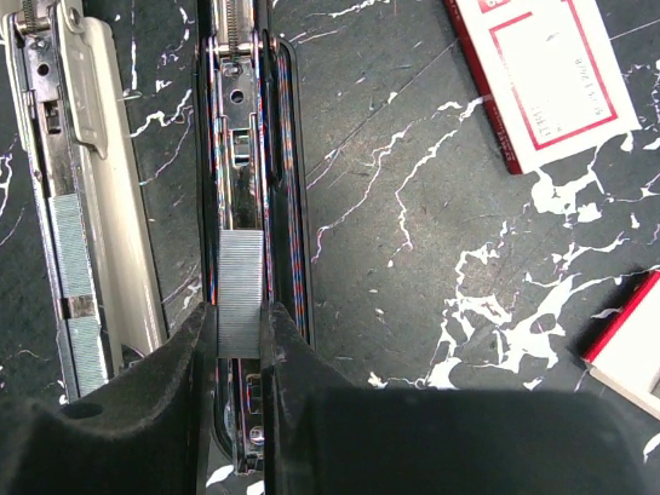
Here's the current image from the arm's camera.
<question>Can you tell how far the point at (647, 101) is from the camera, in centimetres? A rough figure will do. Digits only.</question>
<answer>19</answer>
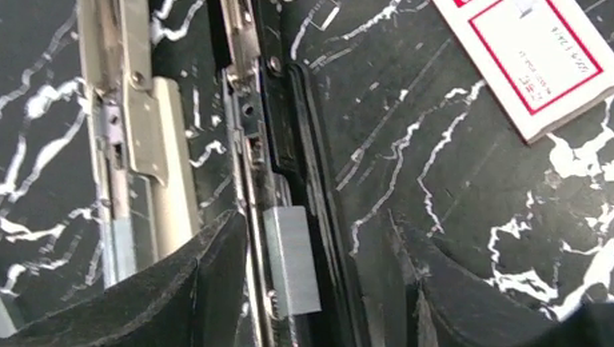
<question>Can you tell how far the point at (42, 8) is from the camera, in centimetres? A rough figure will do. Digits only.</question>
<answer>31</answer>
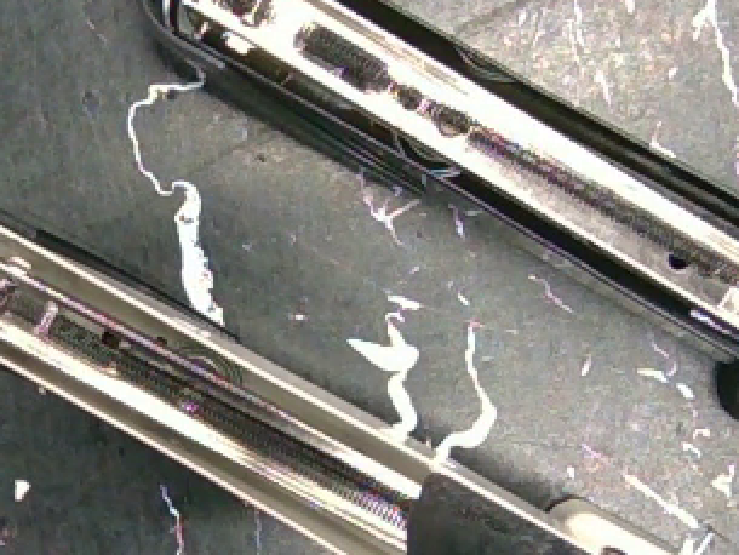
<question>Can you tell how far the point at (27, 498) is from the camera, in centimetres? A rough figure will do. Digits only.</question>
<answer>21</answer>
